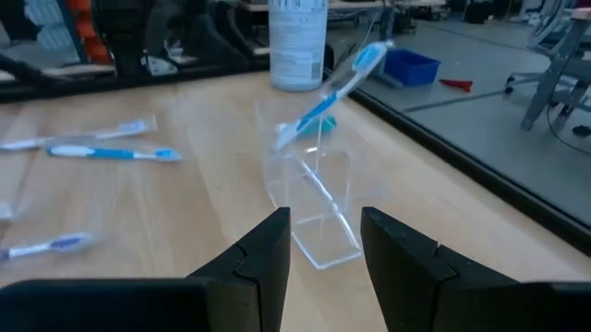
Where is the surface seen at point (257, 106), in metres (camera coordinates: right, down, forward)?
(-0.069, -0.107, 0.521)

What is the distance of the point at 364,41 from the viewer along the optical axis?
3348 mm

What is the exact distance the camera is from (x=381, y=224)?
8.8 cm

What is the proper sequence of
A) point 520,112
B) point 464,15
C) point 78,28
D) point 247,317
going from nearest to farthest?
point 247,317 → point 78,28 → point 520,112 → point 464,15

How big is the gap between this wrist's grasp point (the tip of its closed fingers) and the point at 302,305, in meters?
0.148

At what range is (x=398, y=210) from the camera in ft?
1.042

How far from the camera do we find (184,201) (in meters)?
0.319

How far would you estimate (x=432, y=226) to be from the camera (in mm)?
300

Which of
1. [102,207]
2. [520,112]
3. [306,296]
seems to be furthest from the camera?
[520,112]

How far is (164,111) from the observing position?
0.498m

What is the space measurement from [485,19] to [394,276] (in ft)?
22.485

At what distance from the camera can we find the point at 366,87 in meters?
2.906

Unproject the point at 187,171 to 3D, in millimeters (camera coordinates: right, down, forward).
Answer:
(-132, 5, 362)

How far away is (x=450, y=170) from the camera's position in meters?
0.379

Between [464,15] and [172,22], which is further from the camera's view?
[464,15]

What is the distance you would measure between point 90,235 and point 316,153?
0.267 metres

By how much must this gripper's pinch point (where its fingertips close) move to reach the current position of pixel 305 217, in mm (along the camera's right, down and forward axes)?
(-2, 32, 197)

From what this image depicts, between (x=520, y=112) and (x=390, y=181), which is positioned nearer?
(x=390, y=181)

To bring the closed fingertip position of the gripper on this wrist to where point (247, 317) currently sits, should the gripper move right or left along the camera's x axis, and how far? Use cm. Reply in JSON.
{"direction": "left", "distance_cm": 1.9}

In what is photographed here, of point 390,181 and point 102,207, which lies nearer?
point 102,207

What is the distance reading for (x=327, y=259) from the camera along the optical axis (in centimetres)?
26.5

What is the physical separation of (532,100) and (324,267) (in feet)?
9.257

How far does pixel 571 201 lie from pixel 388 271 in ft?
7.017

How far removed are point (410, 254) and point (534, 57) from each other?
16.980 ft

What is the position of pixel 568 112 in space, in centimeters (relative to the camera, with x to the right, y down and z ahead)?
(233.0, -47.8, 252.3)

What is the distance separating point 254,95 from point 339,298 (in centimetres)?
42.4

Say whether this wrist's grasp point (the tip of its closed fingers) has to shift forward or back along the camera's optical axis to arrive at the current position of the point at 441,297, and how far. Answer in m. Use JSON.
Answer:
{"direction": "back", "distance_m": 0.052}
